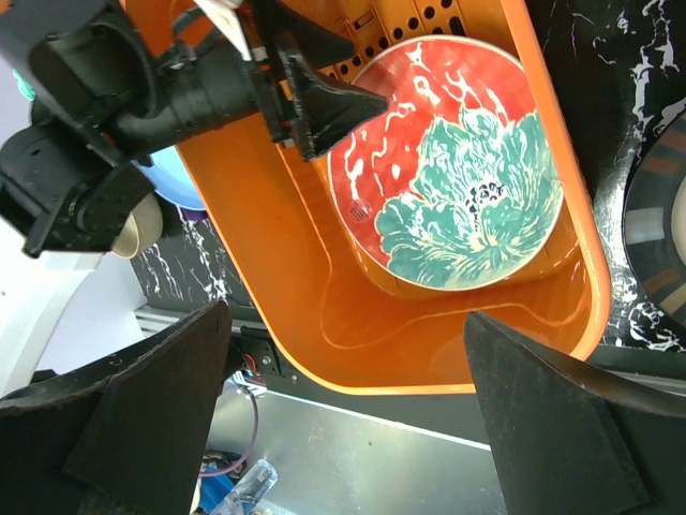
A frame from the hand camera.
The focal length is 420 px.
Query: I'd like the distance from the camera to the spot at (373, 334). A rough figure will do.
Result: It's about 16 in away.
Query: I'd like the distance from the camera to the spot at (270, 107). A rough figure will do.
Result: It's about 12 in away.
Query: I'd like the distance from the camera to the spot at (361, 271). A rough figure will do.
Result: It's about 19 in away.
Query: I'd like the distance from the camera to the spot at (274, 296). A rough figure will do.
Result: It's about 16 in away.
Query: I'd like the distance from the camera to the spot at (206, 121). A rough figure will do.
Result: It's about 12 in away.
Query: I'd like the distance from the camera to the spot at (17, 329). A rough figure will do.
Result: It's about 11 in away.
